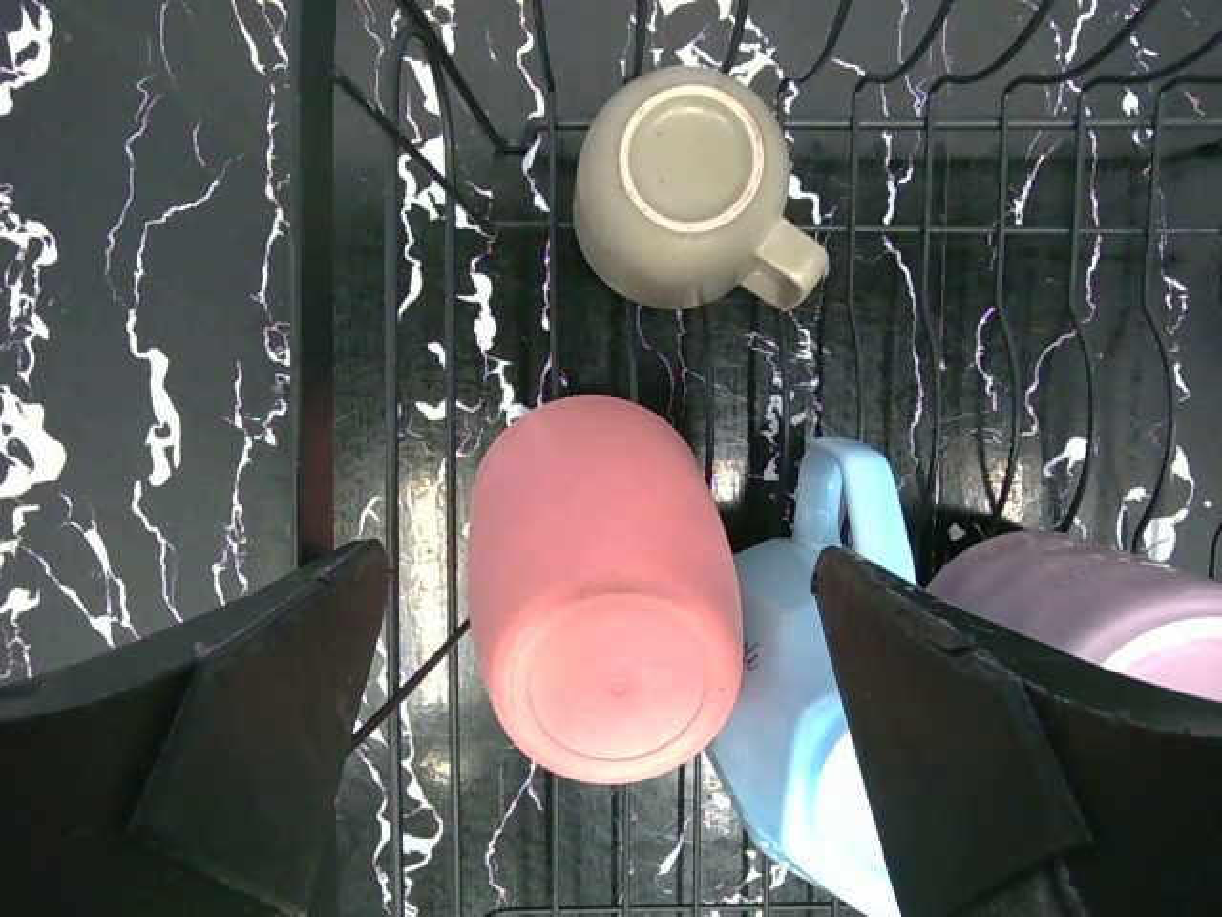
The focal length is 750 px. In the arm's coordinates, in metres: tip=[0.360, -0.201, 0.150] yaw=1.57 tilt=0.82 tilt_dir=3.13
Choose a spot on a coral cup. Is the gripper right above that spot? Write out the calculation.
Coral cup: at (602, 621)
Going straight down, the gripper lands at: (604, 562)
Error right in the image: about 0.000 m
Error up in the image: about -0.012 m
Image right, in the arm's axes = (cos(yaw), sin(yaw)) = (cos(1.57), sin(1.57)) = (0.001, 1.000)
Image up, in the arm's axes = (-sin(yaw), cos(yaw)) = (-1.000, 0.001)
Move = error right * image right + error up * image up = 0.000 * (0.001, 1.000) + (-0.012) * (-1.000, 0.001) = (0.012, 0.000) m
Goal = tip + move = (0.360, -0.201) + (0.012, 0.000) = (0.372, -0.201) m
Length of the move = sqrt(0.012^2 + 0.000^2) = 0.012 m
Lined up (within 0.02 m)? 0.012 < 0.02, so yes
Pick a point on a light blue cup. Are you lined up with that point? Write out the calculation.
Light blue cup: at (800, 747)
Going straight down, the gripper lands at: (604, 562)
Error right in the image: about 0.043 m
Error up in the image: about -0.042 m
Image right, in the arm's axes = (cos(yaw), sin(yaw)) = (cos(1.57), sin(1.57)) = (0.001, 1.000)
Image up, in the arm's axes = (-sin(yaw), cos(yaw)) = (-1.000, 0.001)
Move = error right * image right + error up * image up = 0.043 * (0.001, 1.000) + (-0.042) * (-1.000, 0.001) = (0.042, 0.043) m
Goal = tip + move = (0.360, -0.201) + (0.042, 0.043) = (0.402, -0.158) m
Length of the move = sqrt(0.042^2 + 0.043^2) = 0.060 m
Lined up (within 0.02 m)? 0.060 >= 0.02, so no
